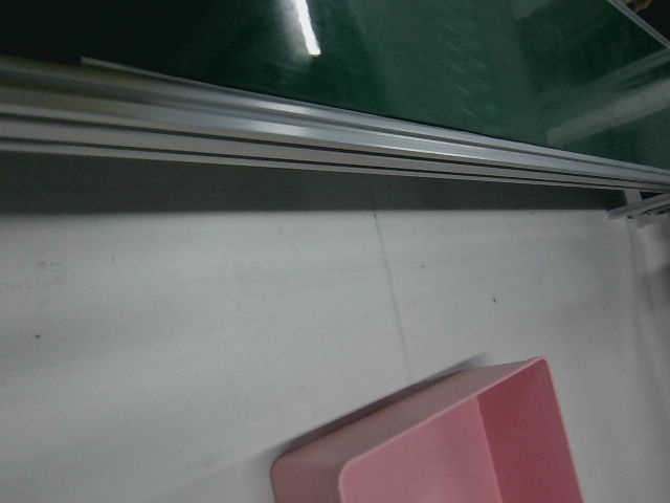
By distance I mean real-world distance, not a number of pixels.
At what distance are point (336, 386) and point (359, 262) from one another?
0.148 m

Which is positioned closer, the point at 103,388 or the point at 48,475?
the point at 48,475

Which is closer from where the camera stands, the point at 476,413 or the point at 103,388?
the point at 103,388

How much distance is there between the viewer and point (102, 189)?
0.380m

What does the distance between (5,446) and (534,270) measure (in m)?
0.856

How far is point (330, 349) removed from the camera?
0.521m

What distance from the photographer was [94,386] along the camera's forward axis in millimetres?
352

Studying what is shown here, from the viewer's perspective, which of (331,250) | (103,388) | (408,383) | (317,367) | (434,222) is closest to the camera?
(103,388)

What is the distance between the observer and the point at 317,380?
19.66 inches

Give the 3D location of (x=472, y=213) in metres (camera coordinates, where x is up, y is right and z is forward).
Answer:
(0.063, 0.223, 0.793)

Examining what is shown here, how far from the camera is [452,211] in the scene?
752 mm

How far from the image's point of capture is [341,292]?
549mm

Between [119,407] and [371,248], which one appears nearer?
[119,407]

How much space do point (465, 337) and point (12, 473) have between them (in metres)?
0.562

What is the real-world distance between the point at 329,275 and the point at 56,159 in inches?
11.30

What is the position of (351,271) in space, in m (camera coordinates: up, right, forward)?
(-0.024, 0.017, 0.567)

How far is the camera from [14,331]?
12.68 inches

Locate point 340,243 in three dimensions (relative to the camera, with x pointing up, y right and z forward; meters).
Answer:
(0.009, 0.004, 0.564)

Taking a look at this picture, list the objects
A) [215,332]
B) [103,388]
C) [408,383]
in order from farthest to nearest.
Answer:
[408,383], [215,332], [103,388]

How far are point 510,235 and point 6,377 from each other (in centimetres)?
78.0

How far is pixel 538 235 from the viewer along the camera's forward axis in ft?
3.180

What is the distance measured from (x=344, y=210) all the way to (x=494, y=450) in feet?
1.197

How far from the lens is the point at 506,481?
0.606 meters
